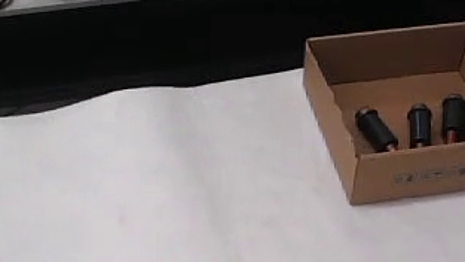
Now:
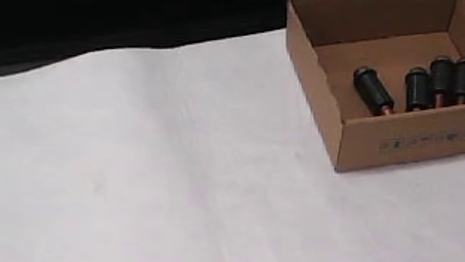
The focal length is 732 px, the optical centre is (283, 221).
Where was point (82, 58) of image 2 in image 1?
[108, 97]
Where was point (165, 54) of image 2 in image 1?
[187, 93]
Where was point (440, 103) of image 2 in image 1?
[452, 139]
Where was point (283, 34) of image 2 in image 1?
[300, 74]
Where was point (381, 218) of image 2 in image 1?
[394, 249]
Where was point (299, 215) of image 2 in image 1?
[315, 246]
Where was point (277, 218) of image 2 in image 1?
[293, 249]
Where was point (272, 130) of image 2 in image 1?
[289, 164]
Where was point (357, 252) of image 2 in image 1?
out of view
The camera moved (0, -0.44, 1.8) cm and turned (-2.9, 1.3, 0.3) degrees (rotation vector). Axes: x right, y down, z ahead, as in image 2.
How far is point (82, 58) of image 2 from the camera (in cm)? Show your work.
In image 1: (108, 97)
Lens distortion: small
With the camera's turn undone = (108, 97) rotated by (2.9, -1.3, -0.3) degrees = (88, 59)
Disparity in x = 88 - 82 = 6 px, too small to triangulate
Estimated depth ≈ 62.1 cm
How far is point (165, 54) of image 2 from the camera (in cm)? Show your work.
In image 1: (187, 93)
Lens distortion: small
With the camera's turn undone = (187, 93) rotated by (2.9, -1.3, -0.3) degrees = (168, 55)
Disparity in x = 168 - 165 = 3 px, too small to triangulate
Estimated depth ≈ 63.2 cm
